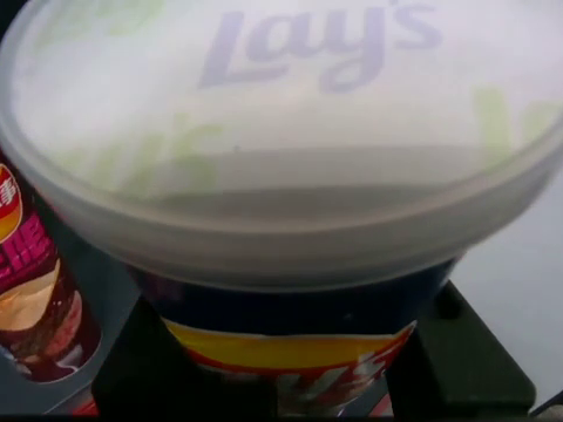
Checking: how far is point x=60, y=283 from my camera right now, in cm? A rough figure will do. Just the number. 23
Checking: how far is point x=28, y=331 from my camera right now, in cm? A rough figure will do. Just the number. 23
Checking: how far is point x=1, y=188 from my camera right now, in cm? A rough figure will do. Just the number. 18
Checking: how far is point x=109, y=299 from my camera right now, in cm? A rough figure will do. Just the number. 32
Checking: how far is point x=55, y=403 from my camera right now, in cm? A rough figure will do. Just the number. 25
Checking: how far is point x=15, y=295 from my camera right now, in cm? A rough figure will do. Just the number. 21
